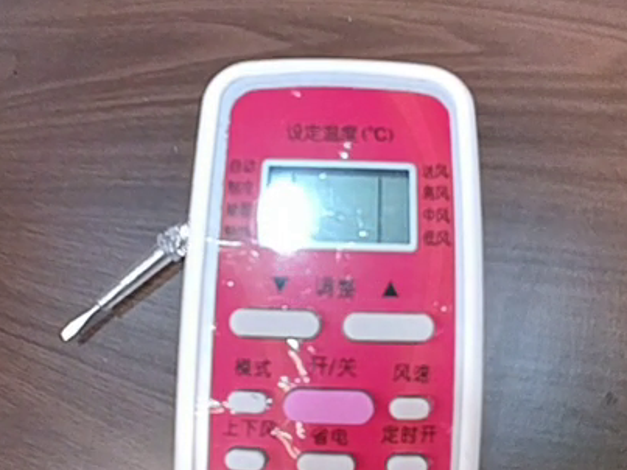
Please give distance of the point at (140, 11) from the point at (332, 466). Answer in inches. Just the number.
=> 10
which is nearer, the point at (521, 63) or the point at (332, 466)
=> point at (332, 466)
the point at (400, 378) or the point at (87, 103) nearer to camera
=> point at (400, 378)
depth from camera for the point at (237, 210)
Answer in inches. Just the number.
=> 4
